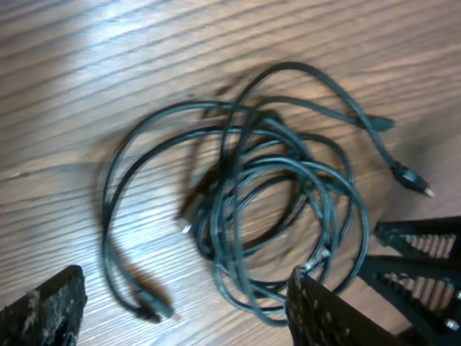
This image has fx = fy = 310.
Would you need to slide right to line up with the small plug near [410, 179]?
Yes
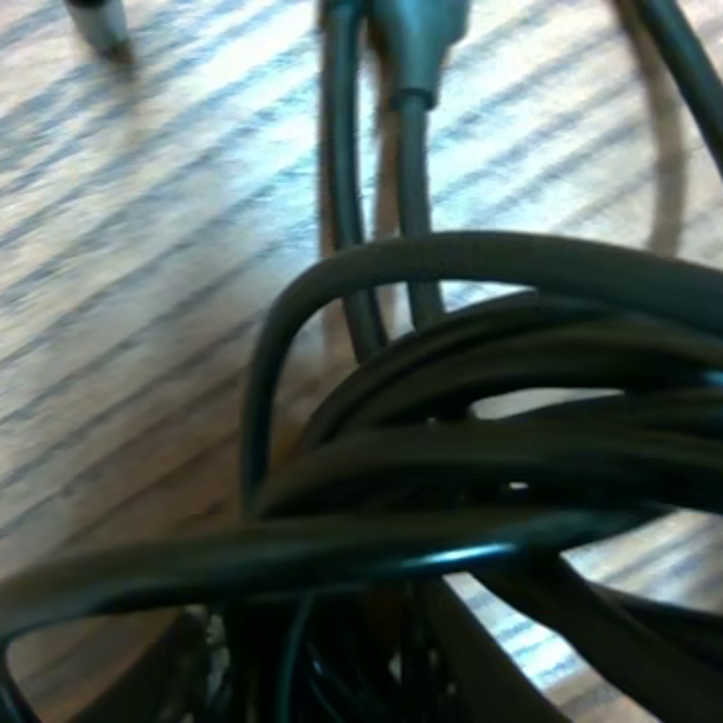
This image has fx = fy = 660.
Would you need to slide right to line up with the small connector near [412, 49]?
Yes
